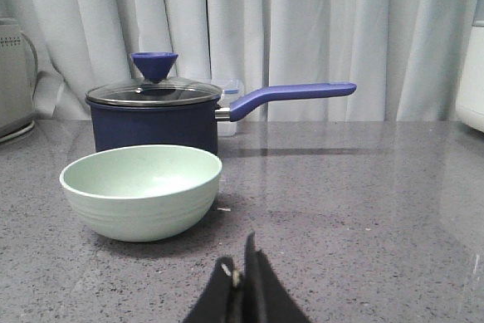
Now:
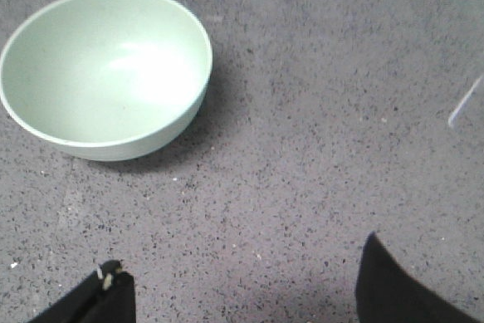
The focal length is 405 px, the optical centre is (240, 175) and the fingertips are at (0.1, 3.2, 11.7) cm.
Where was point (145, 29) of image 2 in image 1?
[174, 175]
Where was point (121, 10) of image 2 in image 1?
[155, 161]
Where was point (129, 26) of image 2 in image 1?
[161, 174]
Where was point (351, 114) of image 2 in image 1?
[339, 226]
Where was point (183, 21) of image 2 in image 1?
[203, 161]
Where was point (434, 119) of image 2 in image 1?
[411, 229]
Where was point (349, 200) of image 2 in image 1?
[346, 273]
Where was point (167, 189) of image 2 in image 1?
[178, 267]
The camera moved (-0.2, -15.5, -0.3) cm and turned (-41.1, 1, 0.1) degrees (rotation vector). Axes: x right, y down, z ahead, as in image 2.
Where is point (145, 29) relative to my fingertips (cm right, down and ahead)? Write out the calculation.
Same point in image 1: (174, 175)
Lens distortion: small
With the camera's turn undone = (174, 175) rotated by (41.1, -1, -0.1) degrees = (143, -179)
Parallax in y = -179 - 29 = -208 px
Pixels from centre = -179 - 175 = -354 px
Depth = (focal length * move down - pixels from centre * move ahead) / parallax = (405 * (-15.5) - (-354) * (-0.3)) / (-208) = (-6277.5 - 106.2) / (-208) = -6383.7 / (-208) = 30.7 cm
Right of the camera = (x - centre x) * depth / focal length = (145 - 240) * 30.7 / 405 = -7.2 cm
Down from the camera = (y - centre y) * depth / focal length = (29 - 175) * 30.7 / 405 = -11.1 cm
From the fingertips = (right, down, depth) - fingertips = (-7.2, -11.1, 30.7) - (0.1, 3.2, 11.7) = (-7.3, -14.3, 19.0) cm
Would the fingertips close on that exact spot? no
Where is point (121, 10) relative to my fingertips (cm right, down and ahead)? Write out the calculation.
Same point in image 1: (155, 161)
Lens distortion: small
With the camera's turn undone = (155, 161) rotated by (41.1, -1, -0.1) degrees = (114, -205)
Parallax in y = -205 - 10 = -215 px
Pixels from centre = -205 - 175 = -380 px
Depth = (focal length * move down - pixels from centre * move ahead) / parallax = (405 * (-15.5) - (-380) * (-0.3)) / (-215) = (-6277.5 - 114) / (-215) = -6391.5 / (-215) = 29.7 cm
Right of the camera: about -8.6 cm
Down from the camera: about -12.0 cm
From the fingertips = (right, down, depth) - fingertips = (-8.6, -12.0, 29.7) - (0.1, 3.2, 11.7) = (-8.7, -15.2, 18.0) cm
Would the fingertips close on that exact spot? no
